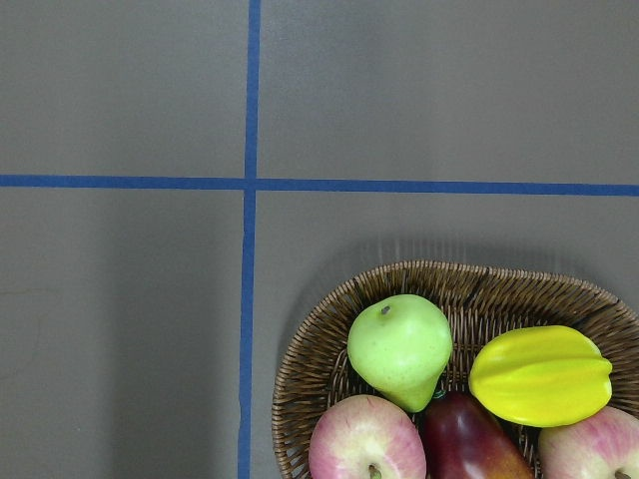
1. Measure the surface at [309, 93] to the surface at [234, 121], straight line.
Best guess: 69 millimeters.
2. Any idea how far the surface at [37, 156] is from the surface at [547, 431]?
Close to 457 millimeters.
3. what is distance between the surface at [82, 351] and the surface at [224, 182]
183 millimeters or so.
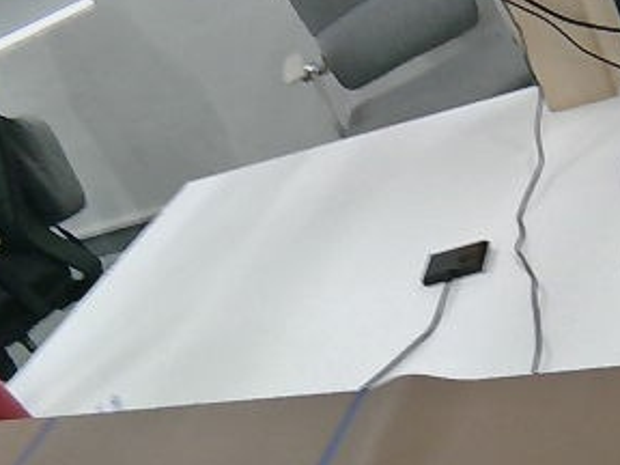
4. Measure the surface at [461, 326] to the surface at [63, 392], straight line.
Best guess: 612 millimeters.
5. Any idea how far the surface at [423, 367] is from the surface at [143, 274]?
Close to 692 millimeters.
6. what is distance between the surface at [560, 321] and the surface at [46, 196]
2160 millimeters or so.
